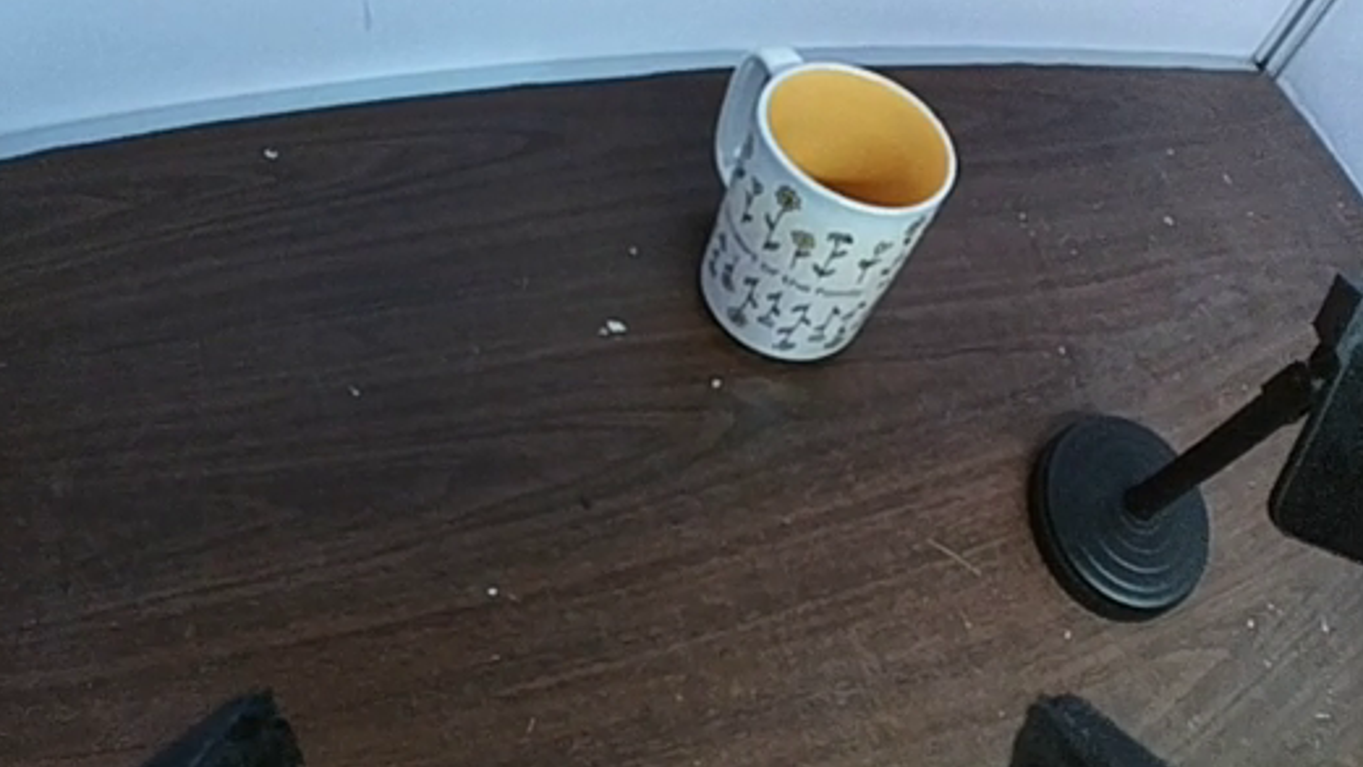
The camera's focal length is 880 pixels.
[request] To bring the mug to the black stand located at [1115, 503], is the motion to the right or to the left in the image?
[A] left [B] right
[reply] B
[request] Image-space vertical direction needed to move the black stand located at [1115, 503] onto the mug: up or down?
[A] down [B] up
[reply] B
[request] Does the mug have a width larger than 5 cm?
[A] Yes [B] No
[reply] A
